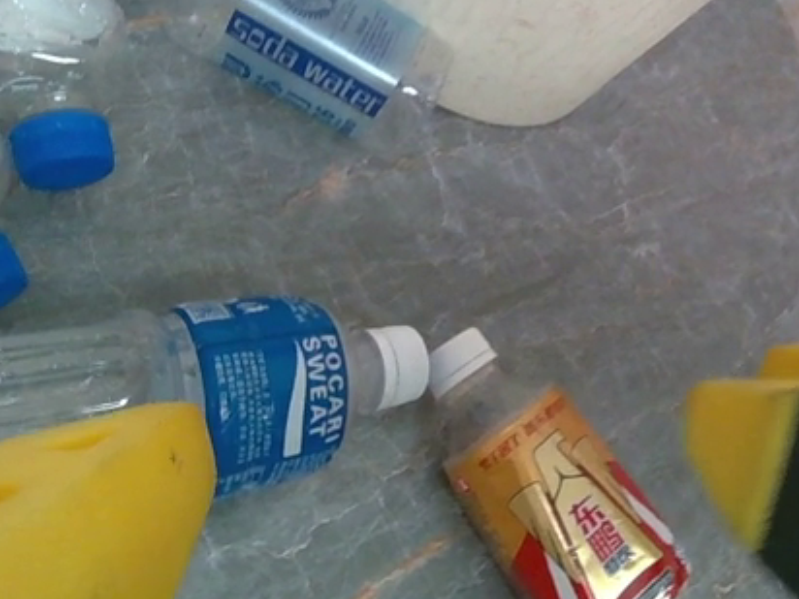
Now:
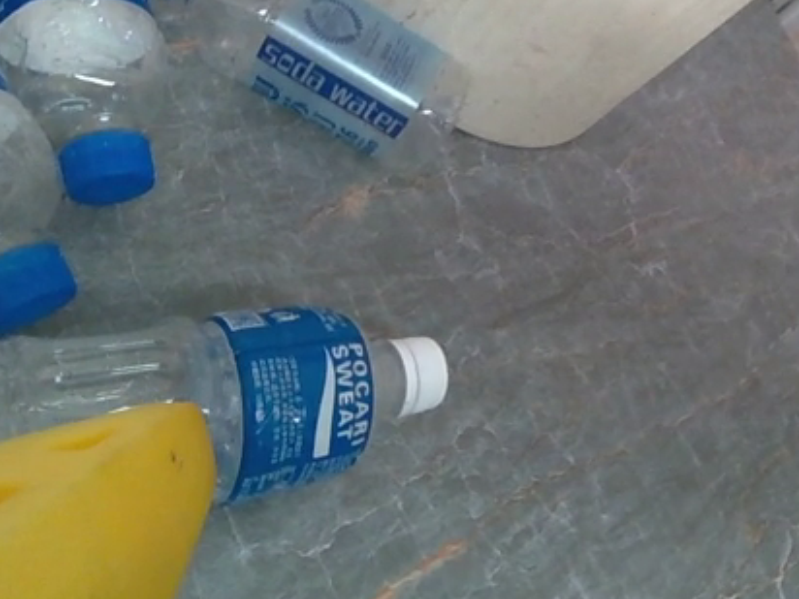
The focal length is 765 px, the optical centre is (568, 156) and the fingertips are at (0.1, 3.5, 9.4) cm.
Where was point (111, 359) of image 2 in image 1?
[59, 357]
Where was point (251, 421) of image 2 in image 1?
[215, 420]
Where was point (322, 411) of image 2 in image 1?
[293, 408]
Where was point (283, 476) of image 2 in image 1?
[251, 476]
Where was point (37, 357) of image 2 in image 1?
out of view
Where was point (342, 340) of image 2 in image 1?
[313, 331]
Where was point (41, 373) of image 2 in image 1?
out of view
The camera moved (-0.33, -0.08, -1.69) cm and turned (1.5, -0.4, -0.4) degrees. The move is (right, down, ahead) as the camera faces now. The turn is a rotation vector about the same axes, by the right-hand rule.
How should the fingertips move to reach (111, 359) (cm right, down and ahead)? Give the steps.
Match in image 1: (59, 357)
Lens distortion: small
Corrected for the turn = (59, 357) rotated by (-1.5, 0.4, 0.4) degrees = (62, 374)
Disparity in x = 62 - 111 = -49 px
Pixels from centre = 62 - 568 = -506 px
Depth = (focal length * move right - pixels from centre * move ahead) / disparity = (765 * (-0.33) - (-506) * (-1.69)) / (-49) = (-252.45 - 855.14) / (-49) = -1107.59 / (-49) = 22.6 cm
Right of the camera ≈ -13.6 cm
Down from the camera ≈ 6.1 cm
Offset = (right, down, depth) - fingertips = (-13.6, 6.1, 22.6) - (0.1, 3.5, 9.4) = (-13.7, 2.6, 13.2) cm
Between the fingers? no
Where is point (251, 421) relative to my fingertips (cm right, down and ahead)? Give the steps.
Match in image 1: (215, 420)
Lens distortion: small
Corrected for the turn = (215, 420) rotated by (-1.5, 0.4, 0.4) degrees = (216, 439)
Disparity in x = 216 - 251 = -35 px
Pixels from centre = 216 - 568 = -352 px
Depth = (focal length * move right - pixels from centre * move ahead) / disparity = (765 * (-0.33) - (-352) * (-1.69)) / (-35) = (-252.45 - 594.88) / (-35) = -847.33 / (-35) = 24.2 cm
Right of the camera = (x - centre x) * depth / focal length = (251 - 568) * 24.2 / 765 = -10.0 cm
Down from the camera = (y - centre y) * depth / focal length = (421 - 156) * 24.2 / 765 = 8.4 cm
Offset = (right, down, depth) - fingertips = (-10.0, 8.4, 24.2) - (0.1, 3.5, 9.4) = (-10.1, 4.9, 14.8) cm
Between the fingers? no
